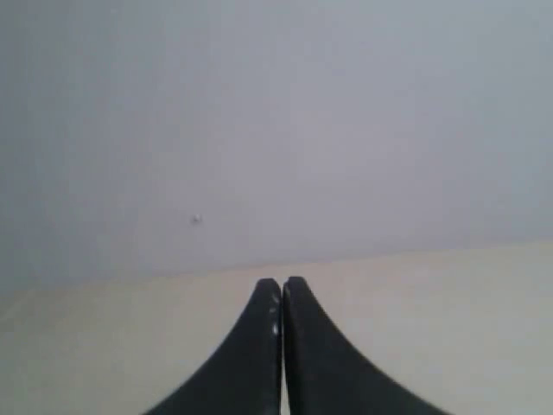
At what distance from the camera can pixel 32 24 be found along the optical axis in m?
0.719

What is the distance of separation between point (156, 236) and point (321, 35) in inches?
20.79

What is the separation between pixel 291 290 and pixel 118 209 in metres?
0.838

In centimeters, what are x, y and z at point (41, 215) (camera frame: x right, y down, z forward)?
(-50.9, 5.5, 93.4)

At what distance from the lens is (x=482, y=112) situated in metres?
0.635

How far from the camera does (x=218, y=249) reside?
885 mm

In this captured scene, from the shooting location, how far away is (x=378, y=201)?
0.745 metres

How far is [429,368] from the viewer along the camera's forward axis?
0.565 metres

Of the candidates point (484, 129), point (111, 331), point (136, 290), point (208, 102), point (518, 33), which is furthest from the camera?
point (136, 290)

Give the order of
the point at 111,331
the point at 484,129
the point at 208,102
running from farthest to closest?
the point at 111,331 > the point at 208,102 > the point at 484,129

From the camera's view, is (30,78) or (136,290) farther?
(136,290)

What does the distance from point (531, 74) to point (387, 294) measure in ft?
1.280

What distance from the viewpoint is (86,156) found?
833 millimetres

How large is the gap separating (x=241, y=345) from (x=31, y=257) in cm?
108.9

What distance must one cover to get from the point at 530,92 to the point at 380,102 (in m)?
0.204

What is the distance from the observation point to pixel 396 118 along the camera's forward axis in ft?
2.189

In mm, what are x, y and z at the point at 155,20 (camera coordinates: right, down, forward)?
(-187, -266, 671)

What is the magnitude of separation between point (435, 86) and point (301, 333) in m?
0.619

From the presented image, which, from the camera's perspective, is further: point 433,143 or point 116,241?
point 116,241

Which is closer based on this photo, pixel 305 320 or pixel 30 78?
pixel 305 320

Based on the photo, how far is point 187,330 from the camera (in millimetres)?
758

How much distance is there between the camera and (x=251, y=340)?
8.4 cm

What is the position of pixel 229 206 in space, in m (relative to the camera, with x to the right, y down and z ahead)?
(-0.089, 0.031, 0.824)
